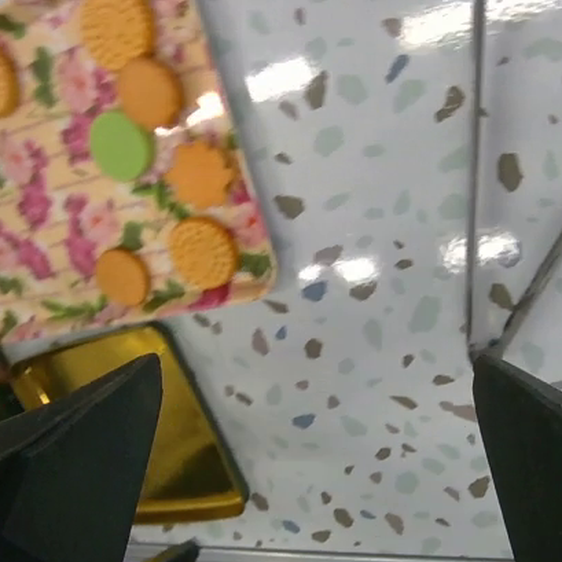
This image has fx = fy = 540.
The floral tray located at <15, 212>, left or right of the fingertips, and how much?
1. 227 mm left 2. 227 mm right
1. 227 mm left
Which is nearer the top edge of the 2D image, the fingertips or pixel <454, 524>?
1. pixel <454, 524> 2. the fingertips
2. the fingertips
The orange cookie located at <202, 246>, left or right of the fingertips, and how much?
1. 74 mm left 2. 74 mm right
1. 74 mm left
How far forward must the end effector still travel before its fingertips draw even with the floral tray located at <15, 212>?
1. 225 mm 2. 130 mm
1. 225 mm
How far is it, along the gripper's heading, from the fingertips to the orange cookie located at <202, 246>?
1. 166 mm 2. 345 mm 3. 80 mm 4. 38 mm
1. 166 mm
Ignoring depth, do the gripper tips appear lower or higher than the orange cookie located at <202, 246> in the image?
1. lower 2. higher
1. lower
